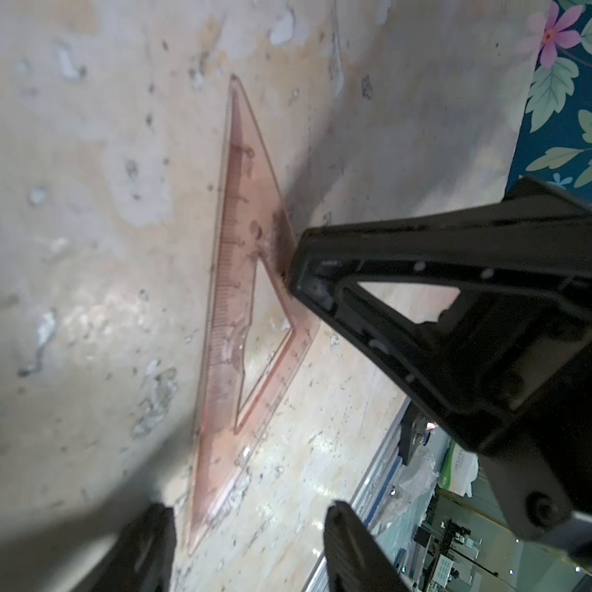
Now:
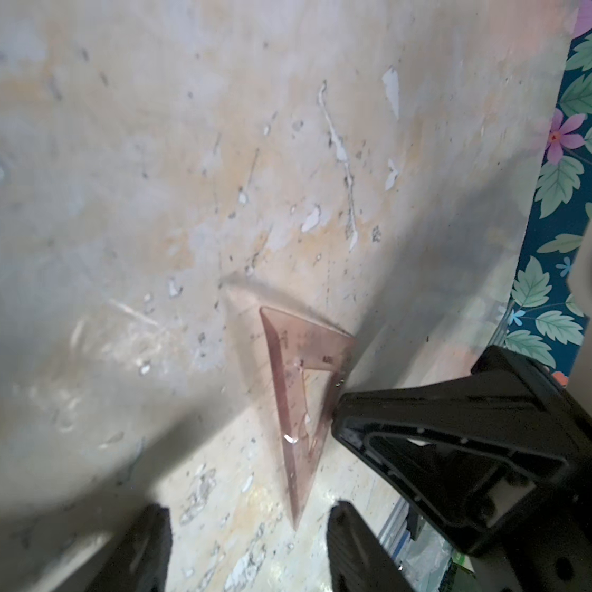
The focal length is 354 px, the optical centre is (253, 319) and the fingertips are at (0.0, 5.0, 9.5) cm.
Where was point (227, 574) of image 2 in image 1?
[208, 502]
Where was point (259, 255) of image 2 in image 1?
[209, 57]
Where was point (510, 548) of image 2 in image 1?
[543, 436]
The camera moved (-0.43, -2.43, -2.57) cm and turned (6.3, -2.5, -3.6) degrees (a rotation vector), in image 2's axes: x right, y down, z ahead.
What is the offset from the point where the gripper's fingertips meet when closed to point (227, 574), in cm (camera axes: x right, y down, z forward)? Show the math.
Match in image 1: (208, 502)
Lens distortion: small, but non-square pixels can throw off triangulation
Depth by eye ≈ 13.0 cm
Right of the camera ≈ -0.9 cm
Down from the camera ≈ 8.8 cm
Offset = (right, down, depth) - fingertips = (-0.9, 8.8, 13.0) - (0.0, 5.0, 9.5) = (-0.9, 3.8, 3.5) cm
If I closed now, would that point be between the fingertips? no
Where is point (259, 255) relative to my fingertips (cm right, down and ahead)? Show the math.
Match in image 1: (209, 57)
Lens distortion: small
With the camera's turn undone = (209, 57) rotated by (-6.3, 2.5, 3.6) degrees = (241, 112)
Disparity in y = 112 - 255 = -143 px
Pixels from centre = 112 - 319 = -207 px
Depth = (focal length × move down - pixels from centre × move ahead) / disparity = (354 × (-2.43) - (-207) × (-2.57)) / (-143) = (-860.22 - 531.99) / (-143) = -1392.21 / (-143) = 9.7 cm
Right of the camera ≈ 0.2 cm
Down from the camera ≈ -1.6 cm
Offset = (right, down, depth) - fingertips = (0.2, -1.6, 9.7) - (0.0, 5.0, 9.5) = (0.2, -6.6, 0.2) cm
If I closed now, would that point be between the fingertips? no
